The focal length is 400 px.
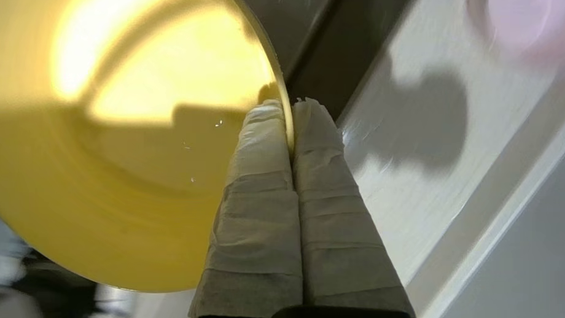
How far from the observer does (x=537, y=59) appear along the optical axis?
1.267 feet

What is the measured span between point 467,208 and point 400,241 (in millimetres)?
75

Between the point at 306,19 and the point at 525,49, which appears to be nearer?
the point at 525,49

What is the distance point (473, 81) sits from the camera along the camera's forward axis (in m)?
0.39

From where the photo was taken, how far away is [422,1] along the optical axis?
35.8cm

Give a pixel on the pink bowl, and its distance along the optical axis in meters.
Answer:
(546, 3), 0.375 meters

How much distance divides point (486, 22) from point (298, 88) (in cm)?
24.0

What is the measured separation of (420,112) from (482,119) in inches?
2.50

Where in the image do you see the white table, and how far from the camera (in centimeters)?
(417, 175), 40.2 centimeters

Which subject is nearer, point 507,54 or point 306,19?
point 507,54

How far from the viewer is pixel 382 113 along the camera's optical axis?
381 millimetres

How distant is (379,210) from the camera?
405mm

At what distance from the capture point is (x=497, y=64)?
0.39 m

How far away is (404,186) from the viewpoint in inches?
15.85

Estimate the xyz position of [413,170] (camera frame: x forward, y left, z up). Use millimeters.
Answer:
(400, -127, -11)

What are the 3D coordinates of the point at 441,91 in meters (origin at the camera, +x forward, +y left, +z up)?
(0.384, -0.148, 0.064)

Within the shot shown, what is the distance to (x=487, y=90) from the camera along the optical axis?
0.39 meters

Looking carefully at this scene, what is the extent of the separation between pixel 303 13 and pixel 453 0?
0.23 meters

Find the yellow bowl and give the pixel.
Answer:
(97,102)
